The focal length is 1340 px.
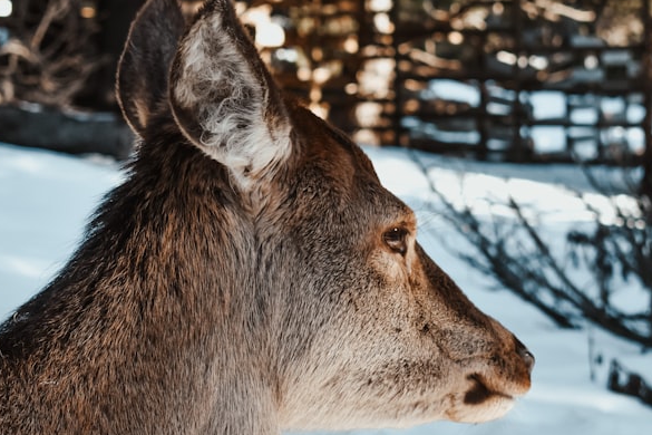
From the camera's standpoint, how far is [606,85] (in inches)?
778

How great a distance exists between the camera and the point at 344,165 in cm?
293

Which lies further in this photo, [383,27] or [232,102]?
[383,27]

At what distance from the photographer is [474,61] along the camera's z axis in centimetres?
2609

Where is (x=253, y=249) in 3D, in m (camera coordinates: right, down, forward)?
(-0.15, 0.07, 2.77)

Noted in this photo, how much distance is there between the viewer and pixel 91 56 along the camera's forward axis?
2041 centimetres

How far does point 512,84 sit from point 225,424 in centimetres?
1830

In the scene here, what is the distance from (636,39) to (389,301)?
118 ft

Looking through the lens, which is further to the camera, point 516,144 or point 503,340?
point 516,144

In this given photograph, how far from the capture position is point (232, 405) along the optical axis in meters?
2.67

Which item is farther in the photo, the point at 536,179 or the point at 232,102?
the point at 536,179

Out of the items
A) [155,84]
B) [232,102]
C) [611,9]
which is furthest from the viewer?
[611,9]

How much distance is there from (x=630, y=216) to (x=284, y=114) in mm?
5947

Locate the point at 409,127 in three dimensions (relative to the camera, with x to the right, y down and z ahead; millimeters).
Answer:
(1420, -1524, 22696)

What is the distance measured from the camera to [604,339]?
790 cm

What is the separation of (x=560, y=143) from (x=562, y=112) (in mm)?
2588

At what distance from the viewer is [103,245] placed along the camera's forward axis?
272 cm

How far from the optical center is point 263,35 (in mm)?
21822

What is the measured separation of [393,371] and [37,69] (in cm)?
1692

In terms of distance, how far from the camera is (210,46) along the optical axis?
239cm

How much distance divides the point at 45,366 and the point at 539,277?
224 inches

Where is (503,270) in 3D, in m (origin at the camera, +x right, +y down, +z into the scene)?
(1.08, 0.32, 8.14)

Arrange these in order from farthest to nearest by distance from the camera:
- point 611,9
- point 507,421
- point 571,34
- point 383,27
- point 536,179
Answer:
1. point 611,9
2. point 383,27
3. point 571,34
4. point 536,179
5. point 507,421
